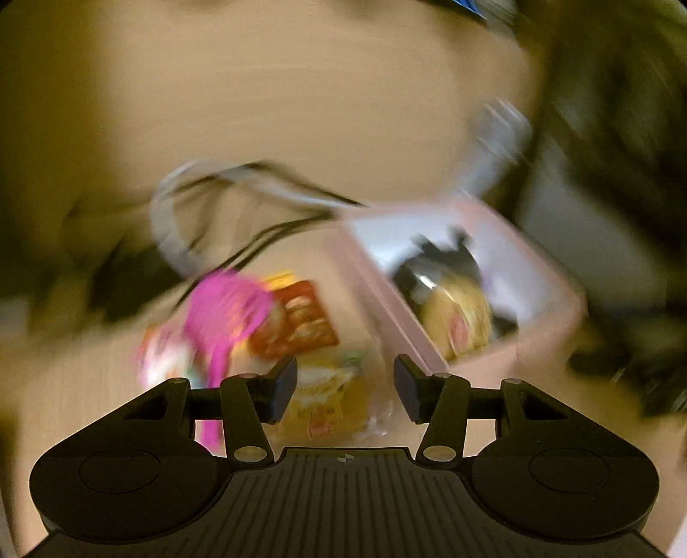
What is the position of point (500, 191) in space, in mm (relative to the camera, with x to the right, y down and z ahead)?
(223, -123, 423)

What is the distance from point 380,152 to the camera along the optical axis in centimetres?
34.6

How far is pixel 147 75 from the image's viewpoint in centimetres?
20.0

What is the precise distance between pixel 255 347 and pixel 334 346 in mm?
64

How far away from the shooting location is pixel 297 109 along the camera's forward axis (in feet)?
0.922

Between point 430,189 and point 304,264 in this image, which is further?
point 430,189

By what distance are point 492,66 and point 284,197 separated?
11.82 inches

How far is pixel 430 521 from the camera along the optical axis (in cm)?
4.0

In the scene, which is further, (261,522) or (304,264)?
(304,264)

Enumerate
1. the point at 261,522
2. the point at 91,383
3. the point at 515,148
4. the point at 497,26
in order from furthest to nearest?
the point at 515,148 > the point at 497,26 > the point at 91,383 > the point at 261,522

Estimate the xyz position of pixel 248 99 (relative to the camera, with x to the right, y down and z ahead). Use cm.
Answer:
(-9.1, -16.3, 25.7)

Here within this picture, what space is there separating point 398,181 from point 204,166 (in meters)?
0.226

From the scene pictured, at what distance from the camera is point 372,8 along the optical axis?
0.226 meters

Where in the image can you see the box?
[386, 309]

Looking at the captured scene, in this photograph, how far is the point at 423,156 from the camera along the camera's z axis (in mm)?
368

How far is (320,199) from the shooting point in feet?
1.190

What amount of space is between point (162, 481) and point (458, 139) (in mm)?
423

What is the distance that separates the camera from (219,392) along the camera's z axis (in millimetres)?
87
